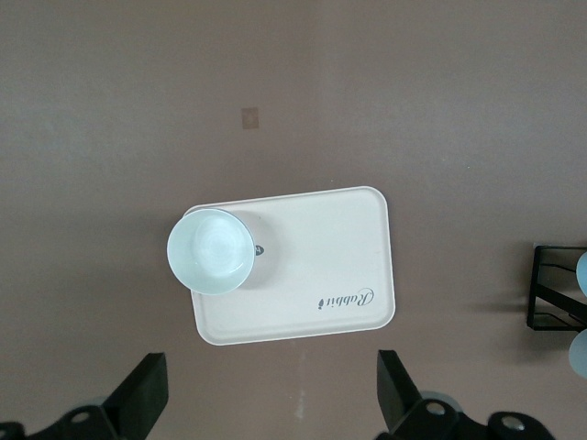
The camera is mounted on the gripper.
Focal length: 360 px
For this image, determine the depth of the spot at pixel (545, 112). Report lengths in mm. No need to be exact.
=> about 505mm
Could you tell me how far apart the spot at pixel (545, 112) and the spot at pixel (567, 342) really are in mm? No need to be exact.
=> about 356mm
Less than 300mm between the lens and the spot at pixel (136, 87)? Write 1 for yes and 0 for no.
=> 0
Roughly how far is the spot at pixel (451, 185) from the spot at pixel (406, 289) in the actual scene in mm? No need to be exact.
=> about 169mm
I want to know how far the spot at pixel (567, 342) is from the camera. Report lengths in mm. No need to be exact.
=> about 553mm
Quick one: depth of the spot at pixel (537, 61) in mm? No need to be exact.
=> about 496mm
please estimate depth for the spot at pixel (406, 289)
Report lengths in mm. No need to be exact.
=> about 545mm
